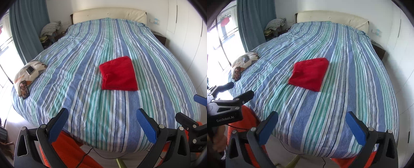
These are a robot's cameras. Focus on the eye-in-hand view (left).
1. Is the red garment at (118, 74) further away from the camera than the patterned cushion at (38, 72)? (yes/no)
no
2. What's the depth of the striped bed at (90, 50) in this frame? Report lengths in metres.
Somewhere near 0.713 m.
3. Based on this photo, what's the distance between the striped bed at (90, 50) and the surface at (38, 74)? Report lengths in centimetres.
52.1 cm
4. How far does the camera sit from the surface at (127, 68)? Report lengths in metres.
Roughly 0.476 m from the viewpoint.
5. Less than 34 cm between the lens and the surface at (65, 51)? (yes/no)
no
